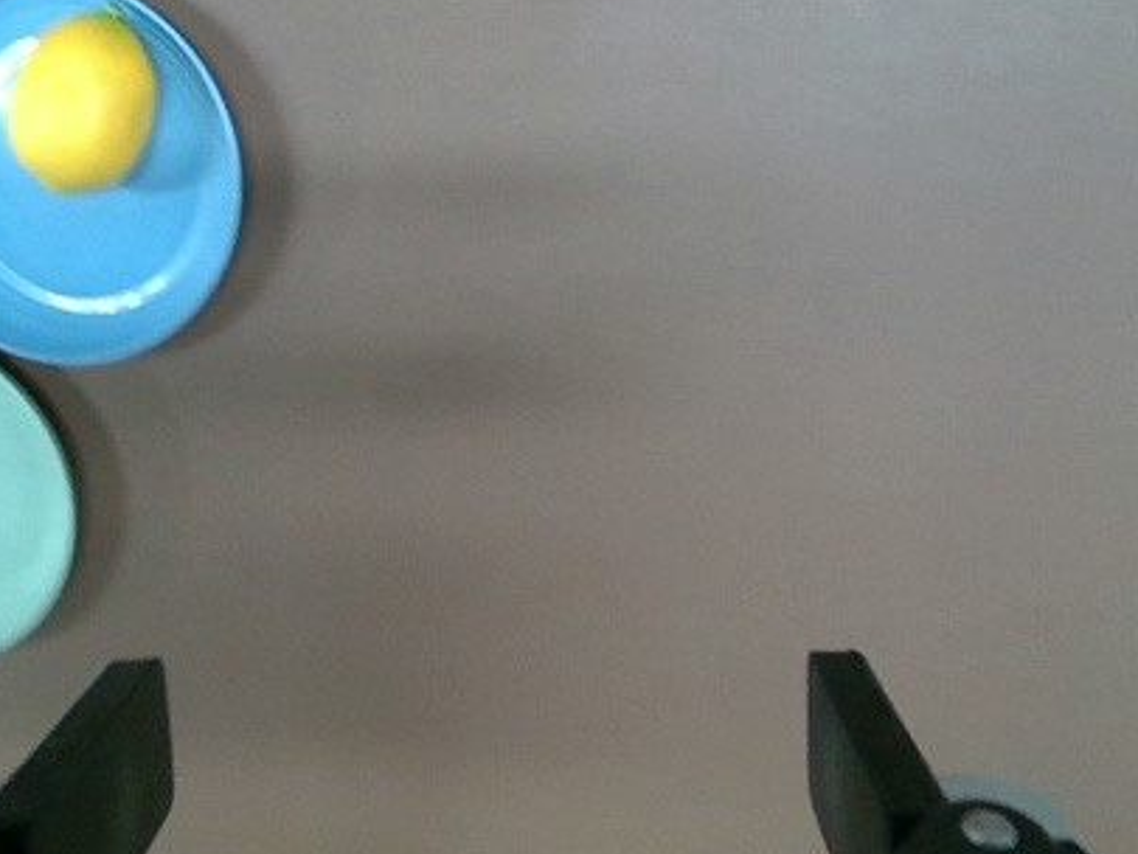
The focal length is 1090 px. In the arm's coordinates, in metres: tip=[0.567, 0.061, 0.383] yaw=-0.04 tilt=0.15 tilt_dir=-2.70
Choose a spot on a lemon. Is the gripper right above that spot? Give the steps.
Lemon: pixel (85, 94)
Going straight down, the gripper lands at: (638, 249)
Gap right in the picture ≈ -0.251 m
Gap up in the picture ≈ 0.081 m
Picture right, in the arm's axes = (cos(yaw), sin(yaw)) = (cos(-0.04), sin(-0.04)) = (0.999, -0.040)
Picture up, in the arm's axes = (-sin(yaw), cos(yaw)) = (0.040, 0.999)
Move = gap right × picture right + gap up × picture up = -0.251 × (0.999, -0.040) + 0.081 × (0.040, 0.999) = (-0.248, 0.091) m
New position = tip + move = (0.567, 0.061) + (-0.248, 0.091) = (0.319, 0.152) m
Distance to move = √((-0.248)² + 0.091²) = 0.264 m
Lined up (within 0.02 m)? 0.264 ≥ 0.02, so no
